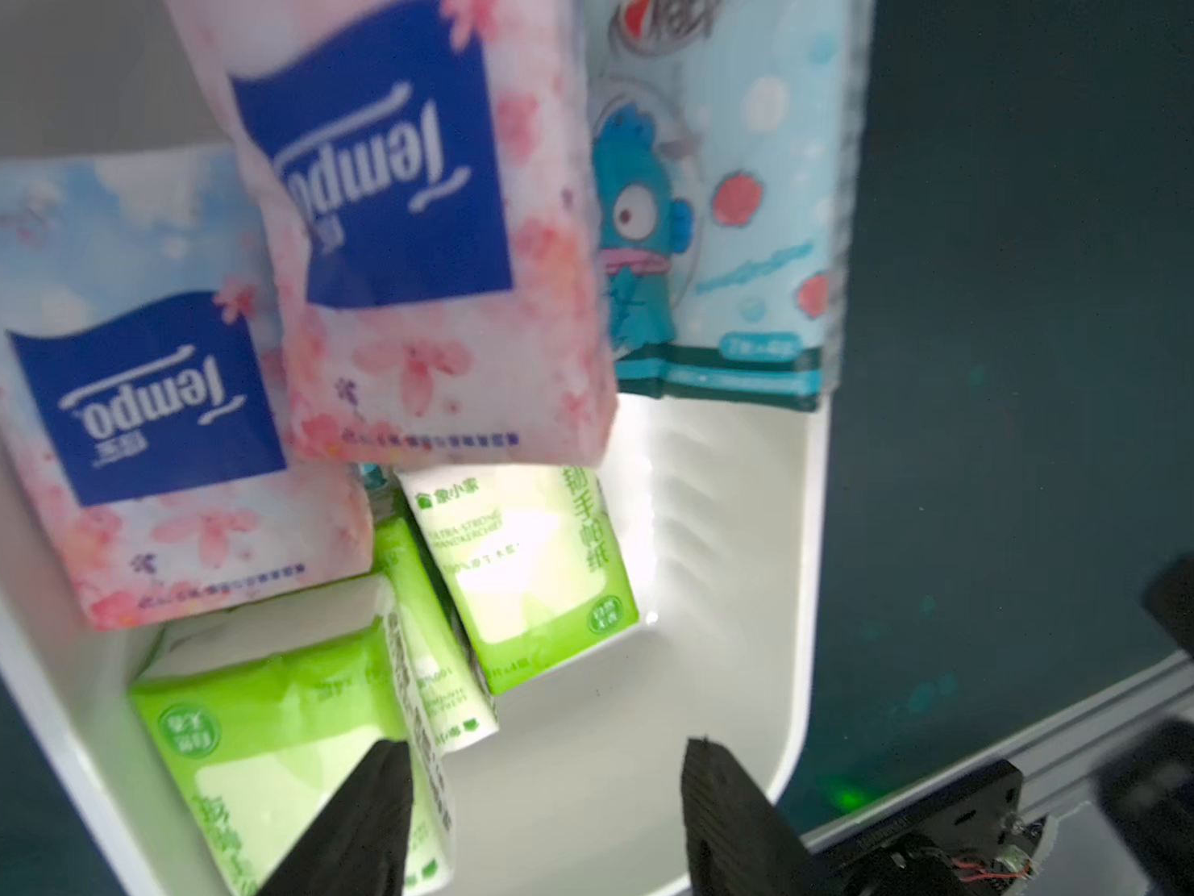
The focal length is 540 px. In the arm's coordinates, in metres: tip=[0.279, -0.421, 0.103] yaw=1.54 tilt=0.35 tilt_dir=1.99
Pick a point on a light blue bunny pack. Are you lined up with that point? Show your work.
Light blue bunny pack: at (727, 85)
Going straight down, the gripper lands at: (491, 615)
Offset right in the picture ≈ 0.031 m
Offset up in the picture ≈ 0.104 m
Picture right, in the arm's axes = (cos(yaw), sin(yaw)) = (cos(1.54), sin(1.54)) = (0.031, 1.000)
Picture up, in the arm's axes = (-sin(yaw), cos(yaw)) = (-1.000, 0.031)
Move = offset right * picture right + offset up * picture up = 0.031 * (0.031, 1.000) + 0.104 * (-1.000, 0.031) = (-0.103, 0.034) m
Target = tip + move = (0.279, -0.421) + (-0.103, 0.034) = (0.176, -0.387) m
Length of the move = sqrt((-0.103)^2 + 0.034^2) = 0.108 m
Lined up (within 0.02 m)? 0.108 >= 0.02, so no
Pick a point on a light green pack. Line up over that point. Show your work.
Light green pack: at (517, 526)
Going straight down, the gripper lands at: (491, 615)
Offset right in the picture ≈ 0.007 m
Offset up in the picture ≈ 0.022 m
Picture right, in the arm's axes = (cos(yaw), sin(yaw)) = (cos(1.54), sin(1.54)) = (0.031, 1.000)
Picture up, in the arm's axes = (-sin(yaw), cos(yaw)) = (-1.000, 0.031)
Move = offset right * picture right + offset up * picture up = 0.007 * (0.031, 1.000) + 0.022 * (-1.000, 0.031) = (-0.022, 0.008) m
Target = tip + move = (0.279, -0.421) + (-0.022, 0.008) = (0.257, -0.413) m
Length of the move = sqrt((-0.022)^2 + 0.008^2) = 0.023 m
Lined up before the move (within 0.02 m)? 0.023 >= 0.02, so no
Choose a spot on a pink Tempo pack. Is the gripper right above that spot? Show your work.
Pink Tempo pack: at (405, 122)
Going straight down, the gripper lands at: (491, 615)
Offset right in the picture ≈ -0.018 m
Offset up in the picture ≈ 0.094 m
Picture right, in the arm's axes = (cos(yaw), sin(yaw)) = (cos(1.54), sin(1.54)) = (0.031, 1.000)
Picture up, in the arm's axes = (-sin(yaw), cos(yaw)) = (-1.000, 0.031)
Move = offset right * picture right + offset up * picture up = -0.018 * (0.031, 1.000) + 0.094 * (-1.000, 0.031) = (-0.095, -0.015) m
Target = tip + move = (0.279, -0.421) + (-0.095, -0.015) = (0.184, -0.436) m
Length of the move = sqrt((-0.095)^2 + (-0.015)^2) = 0.096 m
Lined up (within 0.02 m)? 0.096 >= 0.02, so no
